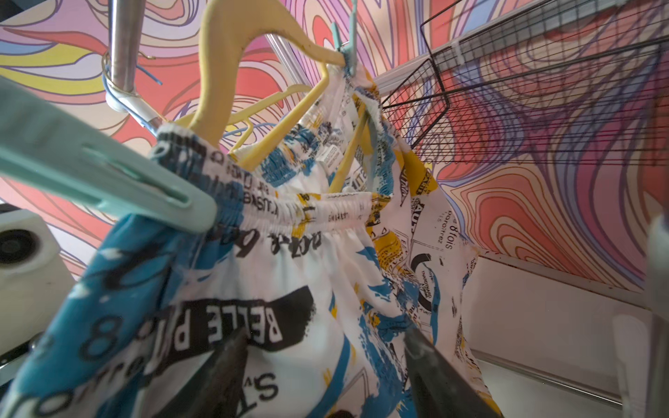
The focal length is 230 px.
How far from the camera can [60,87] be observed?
499mm

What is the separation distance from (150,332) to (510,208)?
617 millimetres

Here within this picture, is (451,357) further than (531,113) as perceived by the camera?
No

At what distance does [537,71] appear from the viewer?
0.329 meters

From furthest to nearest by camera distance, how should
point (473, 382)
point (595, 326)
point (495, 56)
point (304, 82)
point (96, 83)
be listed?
point (304, 82) → point (96, 83) → point (595, 326) → point (495, 56) → point (473, 382)

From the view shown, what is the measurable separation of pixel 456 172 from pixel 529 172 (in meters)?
0.136

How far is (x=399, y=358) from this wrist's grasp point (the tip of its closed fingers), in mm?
32

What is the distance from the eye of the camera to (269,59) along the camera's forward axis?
68.3cm

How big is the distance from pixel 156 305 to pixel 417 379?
9.2 cm

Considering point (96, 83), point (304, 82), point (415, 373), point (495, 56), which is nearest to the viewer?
point (415, 373)

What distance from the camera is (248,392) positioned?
0.247ft

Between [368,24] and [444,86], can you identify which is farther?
[368,24]

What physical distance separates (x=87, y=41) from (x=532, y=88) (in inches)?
33.85

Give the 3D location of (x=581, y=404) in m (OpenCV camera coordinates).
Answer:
(0.376, 0.265, 0.340)

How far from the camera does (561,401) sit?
353 millimetres

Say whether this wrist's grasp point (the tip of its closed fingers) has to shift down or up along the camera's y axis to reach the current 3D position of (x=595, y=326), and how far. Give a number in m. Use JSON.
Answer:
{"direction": "down", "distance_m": 0.132}

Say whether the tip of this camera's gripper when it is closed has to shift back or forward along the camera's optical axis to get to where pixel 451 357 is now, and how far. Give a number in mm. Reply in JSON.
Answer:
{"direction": "forward", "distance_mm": 75}

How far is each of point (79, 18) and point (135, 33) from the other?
0.513m

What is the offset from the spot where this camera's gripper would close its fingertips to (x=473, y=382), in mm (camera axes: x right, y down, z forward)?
(129, 89, 107)

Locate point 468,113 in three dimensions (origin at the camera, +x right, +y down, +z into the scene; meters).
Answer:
(0.274, -0.166, 0.439)

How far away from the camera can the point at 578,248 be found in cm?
44.0

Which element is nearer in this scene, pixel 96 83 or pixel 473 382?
pixel 473 382

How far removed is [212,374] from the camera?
68mm

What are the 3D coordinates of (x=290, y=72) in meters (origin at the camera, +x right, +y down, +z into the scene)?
(-0.097, -0.380, 0.704)

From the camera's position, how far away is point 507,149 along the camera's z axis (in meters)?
0.427

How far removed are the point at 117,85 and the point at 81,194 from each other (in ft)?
0.940

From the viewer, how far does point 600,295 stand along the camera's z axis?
16.31 inches
